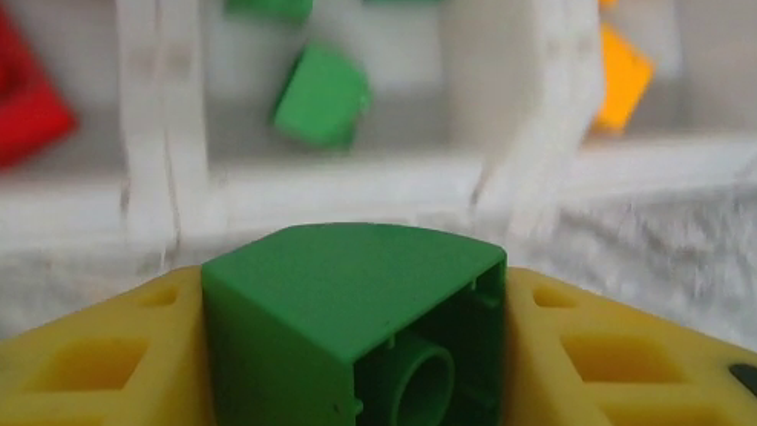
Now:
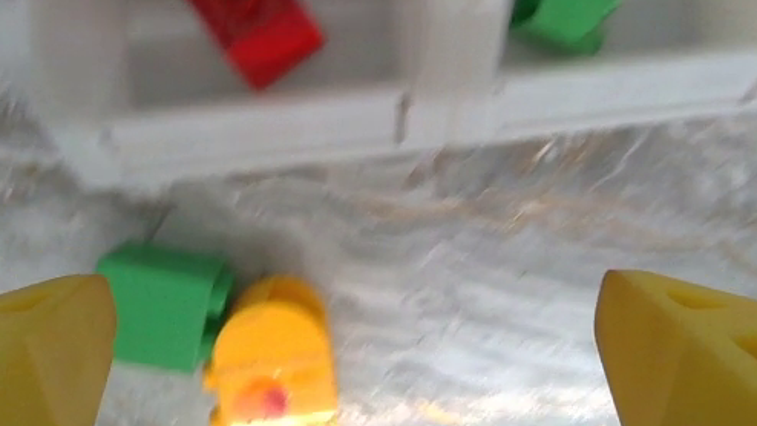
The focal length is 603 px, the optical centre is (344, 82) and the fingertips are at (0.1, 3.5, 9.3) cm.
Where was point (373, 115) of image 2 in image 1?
[97, 205]
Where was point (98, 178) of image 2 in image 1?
out of view
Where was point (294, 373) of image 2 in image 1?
out of view
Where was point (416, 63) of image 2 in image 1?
[130, 161]
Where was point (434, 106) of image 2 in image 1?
[156, 199]
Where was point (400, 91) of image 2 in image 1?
[121, 184]
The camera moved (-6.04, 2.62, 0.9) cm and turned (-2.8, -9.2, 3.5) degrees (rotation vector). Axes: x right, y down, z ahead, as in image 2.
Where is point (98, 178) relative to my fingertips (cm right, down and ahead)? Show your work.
In image 1: out of view, so can't triangulate
Estimated depth ≈ 18.8 cm
Right of the camera = (x - centre x) × depth / focal length = (98 - 344) × 18.8 / 603 = -7.7 cm
Down from the camera = (y - centre y) × depth / focal length = (178 - 82) × 18.8 / 603 = 3.0 cm
Offset = (right, down, depth) - fingertips = (-7.7, 3.0, 18.8) - (0.1, 3.5, 9.3) = (-7.8, -0.5, 9.5) cm
Is that point where the fingertips would close? no
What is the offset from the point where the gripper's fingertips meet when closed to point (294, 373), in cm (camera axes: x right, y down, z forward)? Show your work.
In image 1: out of view, so can't triangulate
Estimated depth ≈ 19.5 cm
Right of the camera = (x - centre x) × depth / focal length = (294 - 344) × 19.5 / 603 = -1.6 cm
Down from the camera = (y - centre y) × depth / focal length = (373 - 82) × 19.5 / 603 = 9.4 cm
Offset = (right, down, depth) - fingertips = (-1.6, 9.4, 19.5) - (0.1, 3.5, 9.3) = (-1.7, 5.9, 10.2) cm
Is that point where the fingertips would close? no
